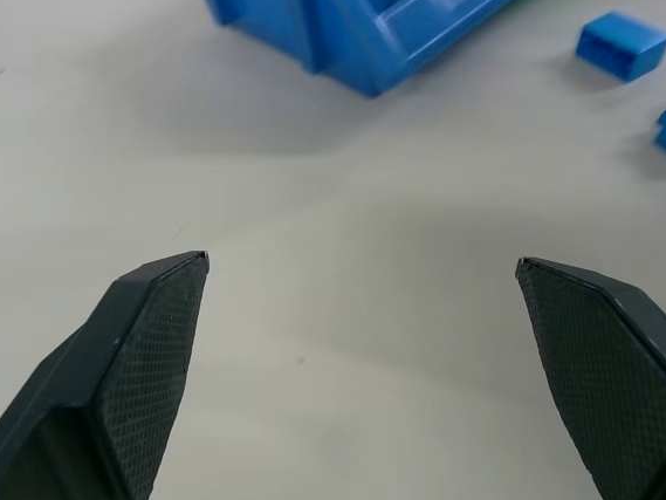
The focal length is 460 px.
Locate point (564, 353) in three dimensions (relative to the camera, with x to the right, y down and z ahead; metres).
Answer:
(0.042, 0.019, 0.083)

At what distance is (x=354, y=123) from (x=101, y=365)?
7.23 inches

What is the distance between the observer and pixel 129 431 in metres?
0.064

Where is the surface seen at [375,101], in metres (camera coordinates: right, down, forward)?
(0.021, -0.075, 0.232)

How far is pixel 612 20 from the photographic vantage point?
215 millimetres

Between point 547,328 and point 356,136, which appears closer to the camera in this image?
point 547,328

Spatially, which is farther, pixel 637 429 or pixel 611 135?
pixel 611 135

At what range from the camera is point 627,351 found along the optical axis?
6.7cm

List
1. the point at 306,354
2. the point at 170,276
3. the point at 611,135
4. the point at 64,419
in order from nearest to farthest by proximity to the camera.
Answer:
1. the point at 64,419
2. the point at 170,276
3. the point at 306,354
4. the point at 611,135

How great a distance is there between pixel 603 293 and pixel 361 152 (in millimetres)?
146

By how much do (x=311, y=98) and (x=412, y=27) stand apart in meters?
0.065

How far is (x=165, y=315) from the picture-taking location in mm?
76

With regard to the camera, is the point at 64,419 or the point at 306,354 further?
the point at 306,354

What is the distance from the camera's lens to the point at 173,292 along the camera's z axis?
0.081 meters

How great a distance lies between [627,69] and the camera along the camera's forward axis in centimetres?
20.5

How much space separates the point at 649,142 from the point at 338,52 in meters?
0.142

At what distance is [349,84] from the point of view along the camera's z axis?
0.776 feet

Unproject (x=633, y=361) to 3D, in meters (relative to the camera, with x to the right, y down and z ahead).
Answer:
(0.043, 0.016, 0.066)

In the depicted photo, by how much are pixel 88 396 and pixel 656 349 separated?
2.97 inches

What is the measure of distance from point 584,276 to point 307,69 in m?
0.196

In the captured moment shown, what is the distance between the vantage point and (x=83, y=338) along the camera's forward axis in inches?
2.55

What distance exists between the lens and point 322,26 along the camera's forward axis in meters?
0.216

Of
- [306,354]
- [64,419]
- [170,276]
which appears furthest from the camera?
[306,354]
